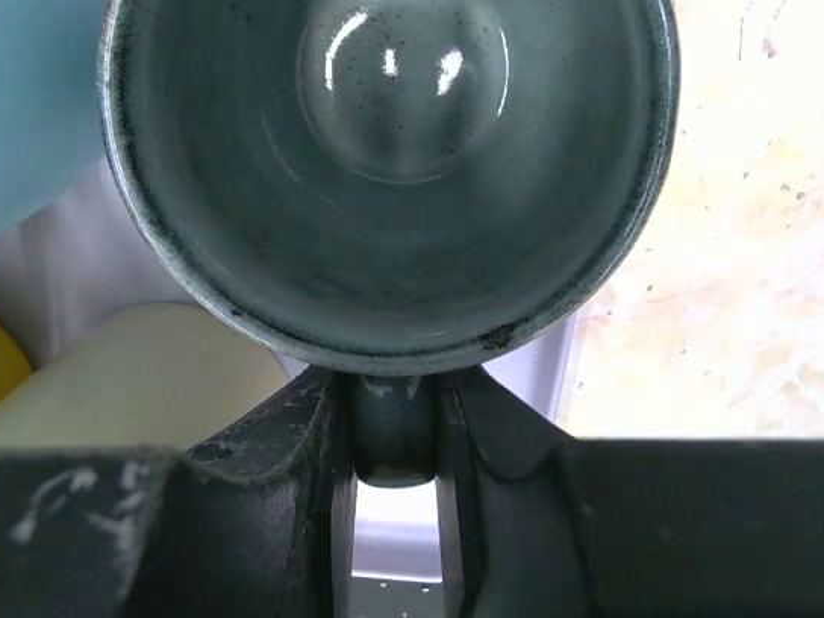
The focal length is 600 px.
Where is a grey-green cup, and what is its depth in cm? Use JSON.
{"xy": [388, 106], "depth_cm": 12.1}
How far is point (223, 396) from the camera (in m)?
0.16
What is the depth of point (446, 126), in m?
0.12
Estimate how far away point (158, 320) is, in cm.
18.1
